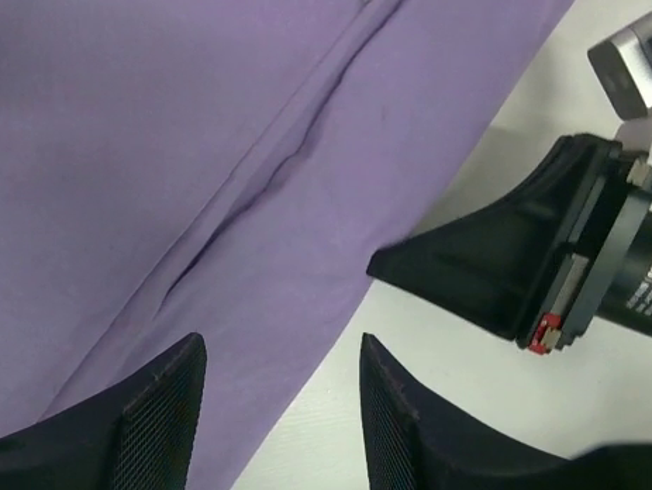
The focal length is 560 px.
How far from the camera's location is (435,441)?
0.258 feet

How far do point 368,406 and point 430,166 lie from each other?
205 millimetres

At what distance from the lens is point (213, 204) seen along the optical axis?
0.23 metres

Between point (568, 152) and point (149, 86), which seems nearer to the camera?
point (149, 86)

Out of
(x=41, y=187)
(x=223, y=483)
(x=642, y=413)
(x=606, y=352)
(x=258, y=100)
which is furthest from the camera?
(x=642, y=413)

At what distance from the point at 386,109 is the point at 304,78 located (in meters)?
0.05

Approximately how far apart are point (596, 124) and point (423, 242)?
19.7 centimetres

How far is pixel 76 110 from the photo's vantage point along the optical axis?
0.19m

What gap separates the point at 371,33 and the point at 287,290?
0.416 ft

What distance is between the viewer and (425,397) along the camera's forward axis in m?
0.10

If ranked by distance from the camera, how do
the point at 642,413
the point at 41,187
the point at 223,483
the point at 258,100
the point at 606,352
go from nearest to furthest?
the point at 41,187 < the point at 258,100 < the point at 223,483 < the point at 606,352 < the point at 642,413

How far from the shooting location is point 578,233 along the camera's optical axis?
254 millimetres

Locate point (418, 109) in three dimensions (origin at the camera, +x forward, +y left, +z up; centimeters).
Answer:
(29.0, -4.7, 6.9)

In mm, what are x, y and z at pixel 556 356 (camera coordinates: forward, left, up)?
(462, -192, -94)

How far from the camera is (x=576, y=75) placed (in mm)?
366

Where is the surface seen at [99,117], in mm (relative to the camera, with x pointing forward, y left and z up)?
(198, 82, 46)

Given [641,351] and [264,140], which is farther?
[641,351]

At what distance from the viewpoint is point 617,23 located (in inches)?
14.89

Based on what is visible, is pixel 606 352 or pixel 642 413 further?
pixel 642 413

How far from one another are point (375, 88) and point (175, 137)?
103 millimetres

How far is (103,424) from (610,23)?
40.2 cm

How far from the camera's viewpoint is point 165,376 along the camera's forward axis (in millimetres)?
109

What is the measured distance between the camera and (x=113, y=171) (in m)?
0.21
